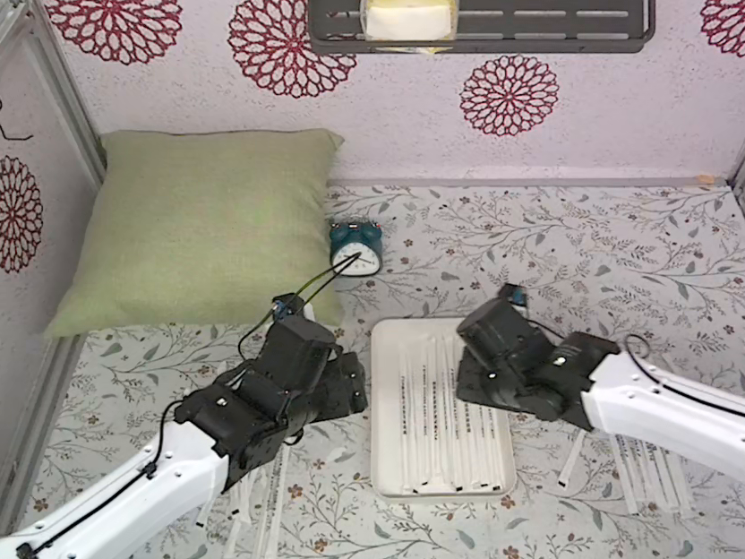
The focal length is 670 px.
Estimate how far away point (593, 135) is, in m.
1.229
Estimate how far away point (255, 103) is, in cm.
115.5
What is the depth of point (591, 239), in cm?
115.7
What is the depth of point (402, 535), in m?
0.846
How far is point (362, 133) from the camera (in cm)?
120.6
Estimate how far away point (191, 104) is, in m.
1.153
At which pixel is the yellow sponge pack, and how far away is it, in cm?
(405, 8), 92.1 cm
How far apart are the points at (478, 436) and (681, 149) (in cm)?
68.7
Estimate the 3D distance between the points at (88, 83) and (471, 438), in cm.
83.8
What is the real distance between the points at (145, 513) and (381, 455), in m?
0.454
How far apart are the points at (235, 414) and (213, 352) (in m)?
0.457
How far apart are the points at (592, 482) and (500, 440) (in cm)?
13.1
